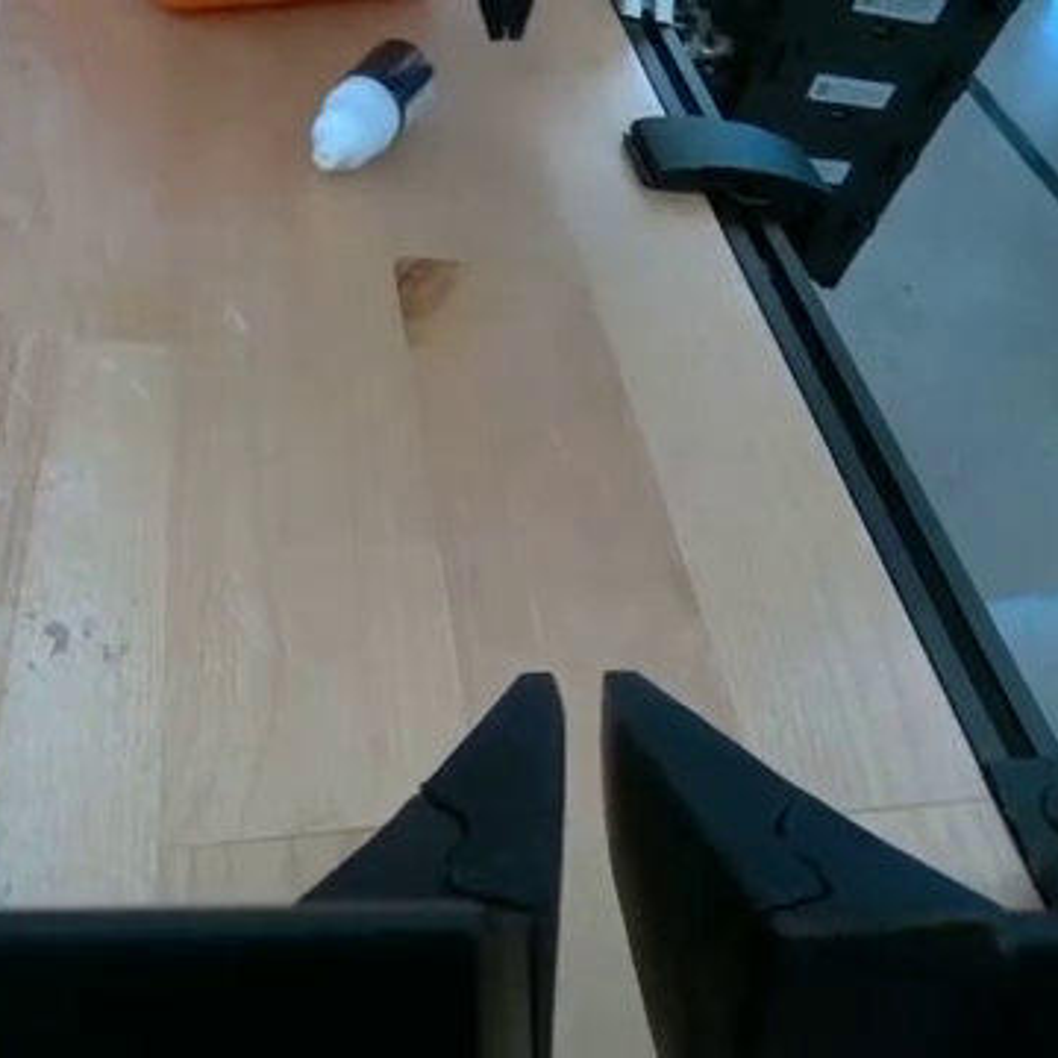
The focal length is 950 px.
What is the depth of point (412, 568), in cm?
17.0
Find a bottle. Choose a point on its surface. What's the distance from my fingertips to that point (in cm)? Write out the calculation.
Where the fingertips would meet: at (574, 705), depth: about 11.0 cm
Bottle: at (371, 104), depth: about 22.6 cm
Forward = object depth - fingertip depth = 22.6 - 11.0 = 11.6 cm
Right of the fingertips: about -3.7 cm
Down from the fingertips: about -12.3 cm
Straight-line distance = sqrt(forward^2 + right^2 + down^2) = sqrt(11.6^2 + (-3.7)^2 + (-12.3)^2) = 17.3 cm
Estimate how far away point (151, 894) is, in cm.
12.9
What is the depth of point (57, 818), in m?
0.132
